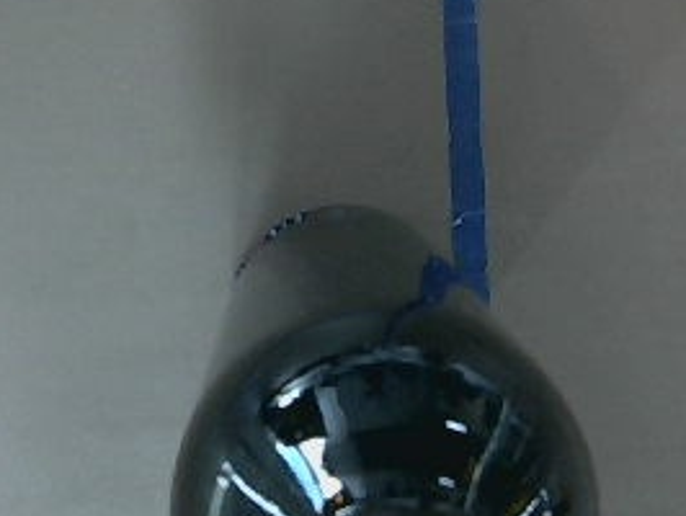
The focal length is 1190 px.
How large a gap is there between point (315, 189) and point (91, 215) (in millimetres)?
65

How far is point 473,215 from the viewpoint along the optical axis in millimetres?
347

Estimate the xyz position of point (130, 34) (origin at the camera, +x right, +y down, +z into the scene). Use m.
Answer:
(-0.060, -0.063, 0.332)

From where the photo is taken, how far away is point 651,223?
1.151 ft

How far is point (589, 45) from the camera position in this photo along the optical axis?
13.39 inches

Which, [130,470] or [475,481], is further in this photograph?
[130,470]

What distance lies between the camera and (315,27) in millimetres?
335

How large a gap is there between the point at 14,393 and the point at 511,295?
0.489 feet

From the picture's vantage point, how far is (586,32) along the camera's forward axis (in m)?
0.339

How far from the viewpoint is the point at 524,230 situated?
349mm

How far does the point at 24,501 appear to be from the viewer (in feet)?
1.169

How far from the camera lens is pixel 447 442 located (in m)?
0.181

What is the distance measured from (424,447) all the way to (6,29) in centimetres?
20.6

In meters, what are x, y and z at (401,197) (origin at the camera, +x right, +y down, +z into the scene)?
(0.017, -0.018, 0.345)

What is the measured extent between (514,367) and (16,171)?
19.1 cm

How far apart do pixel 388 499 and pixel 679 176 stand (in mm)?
206

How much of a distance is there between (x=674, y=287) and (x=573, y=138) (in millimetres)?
54

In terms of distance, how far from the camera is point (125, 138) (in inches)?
13.29

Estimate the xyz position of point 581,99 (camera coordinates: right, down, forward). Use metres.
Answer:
(0.068, -0.046, 0.343)

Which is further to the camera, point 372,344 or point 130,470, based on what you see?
point 130,470
